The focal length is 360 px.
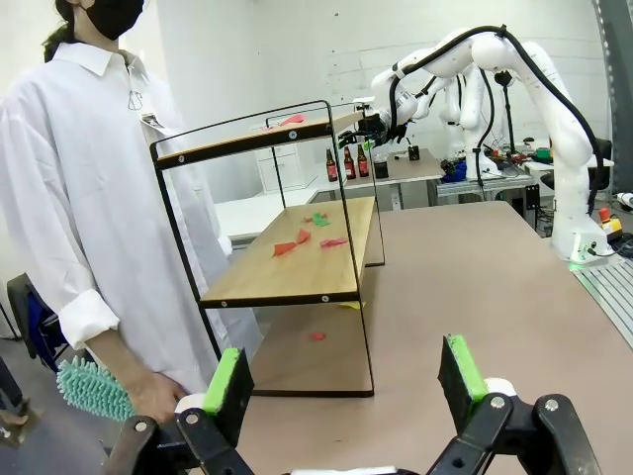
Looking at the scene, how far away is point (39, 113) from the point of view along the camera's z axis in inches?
16.04

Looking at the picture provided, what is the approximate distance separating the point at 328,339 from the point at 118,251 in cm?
37.6

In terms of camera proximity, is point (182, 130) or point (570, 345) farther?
point (182, 130)

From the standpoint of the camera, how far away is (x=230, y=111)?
2693 mm

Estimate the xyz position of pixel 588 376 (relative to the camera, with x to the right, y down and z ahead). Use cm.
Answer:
(35.8, 17.8, 36.1)

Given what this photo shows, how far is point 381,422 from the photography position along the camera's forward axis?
1.310 feet

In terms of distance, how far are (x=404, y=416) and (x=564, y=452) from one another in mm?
373

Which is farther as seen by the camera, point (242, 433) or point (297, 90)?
point (297, 90)

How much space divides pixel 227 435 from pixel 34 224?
0.50 m

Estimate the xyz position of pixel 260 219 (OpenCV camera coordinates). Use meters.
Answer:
(-0.231, -0.092, 1.373)

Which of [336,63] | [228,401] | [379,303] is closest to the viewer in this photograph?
[228,401]

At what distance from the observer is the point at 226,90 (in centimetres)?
262.6

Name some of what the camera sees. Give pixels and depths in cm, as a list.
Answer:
- shelf [287,279]: 44.6 cm
- teal brush [94,389]: 54.3 cm

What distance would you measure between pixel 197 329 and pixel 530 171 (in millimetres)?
2087

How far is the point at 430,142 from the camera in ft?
10.81

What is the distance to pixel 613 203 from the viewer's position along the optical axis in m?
3.02

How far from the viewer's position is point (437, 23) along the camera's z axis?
9.427 feet

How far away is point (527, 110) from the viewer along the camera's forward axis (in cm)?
311.1
